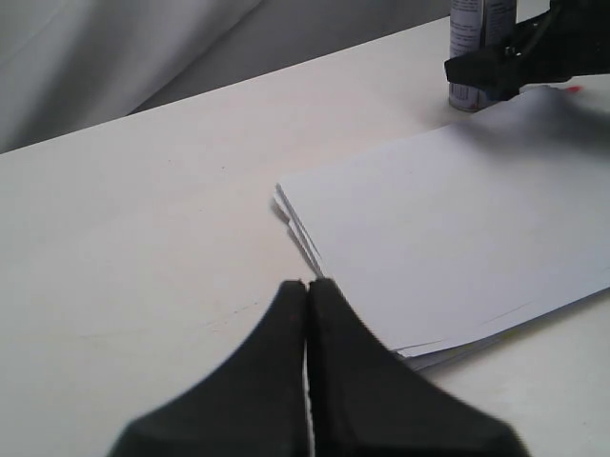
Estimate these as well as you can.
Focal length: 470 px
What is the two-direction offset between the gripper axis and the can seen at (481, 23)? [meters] 0.166 meters to the right, 0.078 meters up
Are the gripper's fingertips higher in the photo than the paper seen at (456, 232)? no
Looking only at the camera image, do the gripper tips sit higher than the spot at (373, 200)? no
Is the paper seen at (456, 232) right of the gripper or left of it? right
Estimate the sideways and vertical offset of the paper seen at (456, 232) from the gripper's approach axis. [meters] 0.113 meters to the right, 0.070 meters down
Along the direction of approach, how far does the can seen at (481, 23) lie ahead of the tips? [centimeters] approx. 37.7 centimeters
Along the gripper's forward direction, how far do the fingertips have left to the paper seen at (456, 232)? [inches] approx. 8.8 inches
